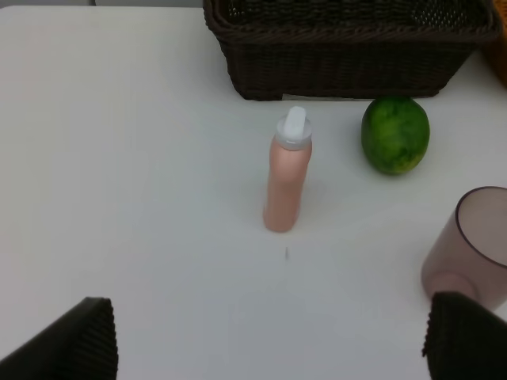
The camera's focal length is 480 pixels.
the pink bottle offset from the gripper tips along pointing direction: 24.3 cm
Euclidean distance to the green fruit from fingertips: 35.1 cm
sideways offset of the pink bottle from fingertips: right by 2.0 cm
